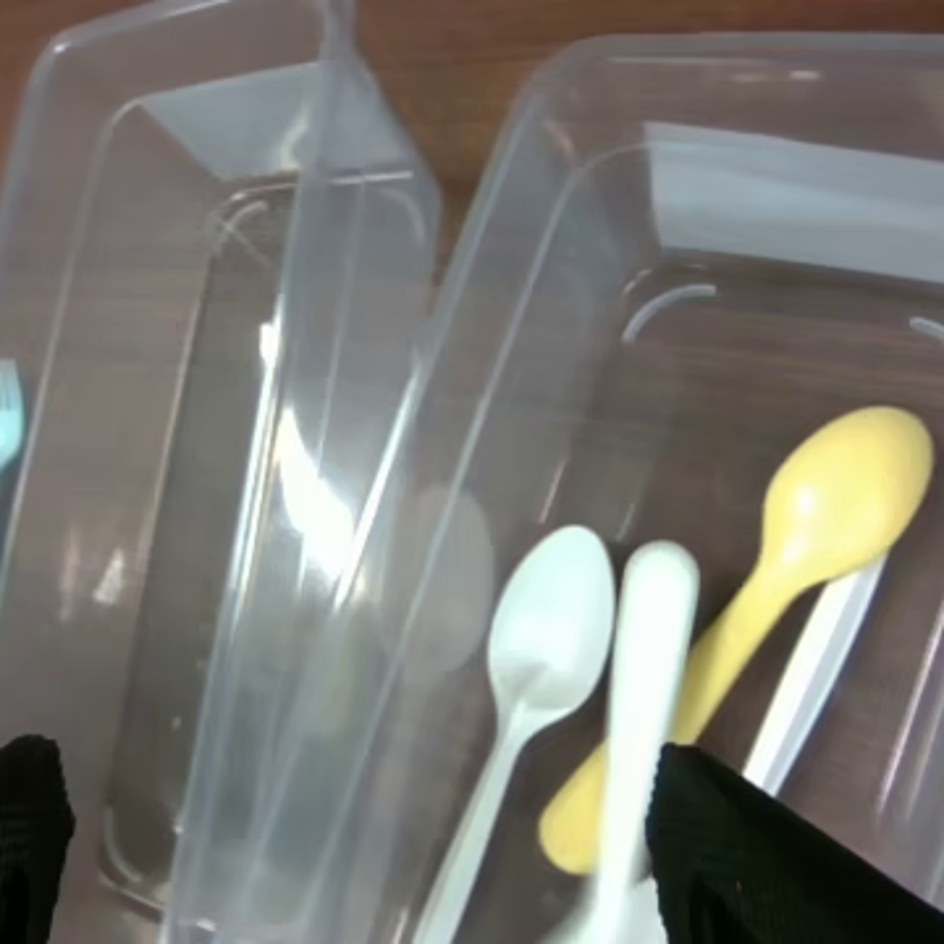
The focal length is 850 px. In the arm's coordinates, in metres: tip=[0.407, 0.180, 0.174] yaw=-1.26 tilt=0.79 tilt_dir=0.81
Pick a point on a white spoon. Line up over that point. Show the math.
White spoon: pixel (554, 617)
Going straight down, the gripper lands at: (609, 724)
Offset right in the picture ≈ -0.017 m
Offset up in the picture ≈ 0.030 m
Picture right, in the arm's axes = (cos(yaw), sin(yaw)) = (cos(-1.26), sin(-1.26)) = (0.306, -0.952)
Picture up, in the arm's axes = (-sin(yaw), cos(yaw)) = (0.952, 0.306)
Move = offset right · picture right + offset up · picture up = -0.017 · (0.306, -0.952) + 0.030 · (0.952, 0.306) = (0.023, 0.025) m
Goal = tip + move = (0.407, 0.180) + (0.023, 0.025) = (0.430, 0.205) m
Distance to move = √(0.023² + 0.025²) = 0.034 m
Lined up to begin with (within 0.02 m)? 0.034 ≥ 0.02, so no
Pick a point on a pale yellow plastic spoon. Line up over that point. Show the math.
Pale yellow plastic spoon: pixel (845, 494)
Going straight down, the gripper lands at: (609, 724)
Offset right in the picture ≈ 0.064 m
Offset up in the picture ≈ 0.059 m
Picture right, in the arm's axes = (cos(yaw), sin(yaw)) = (cos(-1.26), sin(-1.26)) = (0.306, -0.952)
Picture up, in the arm's axes = (-sin(yaw), cos(yaw)) = (0.952, 0.306)
Move = offset right · picture right + offset up · picture up = 0.064 · (0.306, -0.952) + 0.059 · (0.952, 0.306) = (0.076, -0.043) m
Goal = tip + move = (0.407, 0.180) + (0.076, -0.043) = (0.483, 0.137) m
Distance to move = √(0.076² + (-0.043)²) = 0.087 m
Lined up to begin with (within 0.02 m)? 0.087 ≥ 0.02, so no
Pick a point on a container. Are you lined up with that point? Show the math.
Container: pixel (803, 226)
Going straight down, the gripper lands at: (609, 724)
Offset right in the picture ≈ 0.062 m
Offset up in the picture ≈ 0.131 m
Picture right, in the arm's axes = (cos(yaw), sin(yaw)) = (cos(-1.26), sin(-1.26)) = (0.306, -0.952)
Picture up, in the arm's axes = (-sin(yaw), cos(yaw)) = (0.952, 0.306)
Move = offset right · picture right + offset up · picture up = 0.062 · (0.306, -0.952) + 0.131 · (0.952, 0.306) = (0.144, -0.019) m
Goal = tip + move = (0.407, 0.180) + (0.144, -0.019) = (0.551, 0.161) m
Distance to move = √(0.144² + (-0.019)²) = 0.145 m
Lined up (within 0.02 m)? 0.145 ≥ 0.02, so no
